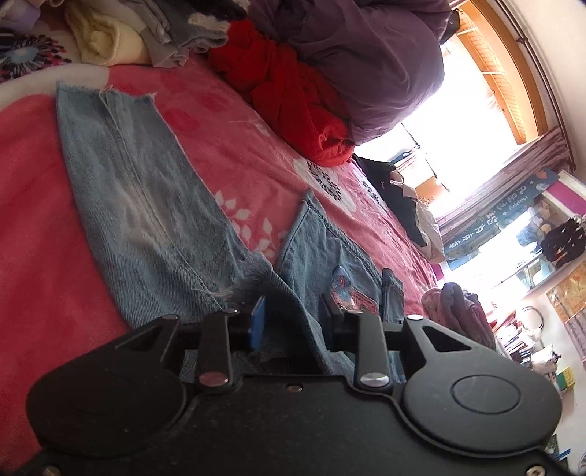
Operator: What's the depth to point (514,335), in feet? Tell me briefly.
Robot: Approximately 4.3 feet.
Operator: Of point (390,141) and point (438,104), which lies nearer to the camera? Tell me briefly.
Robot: Point (438,104) sits closer.
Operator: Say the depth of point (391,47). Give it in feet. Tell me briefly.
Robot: Its depth is about 1.4 feet.
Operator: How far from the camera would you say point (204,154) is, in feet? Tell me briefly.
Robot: 0.9 feet or so.
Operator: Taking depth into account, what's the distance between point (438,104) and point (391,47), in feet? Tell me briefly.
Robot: Somewhere around 9.8 feet.
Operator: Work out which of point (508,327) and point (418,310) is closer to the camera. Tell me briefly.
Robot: Point (418,310) is in front.
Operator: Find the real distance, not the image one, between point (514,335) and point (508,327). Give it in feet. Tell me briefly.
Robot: Straight line: 0.3 feet.
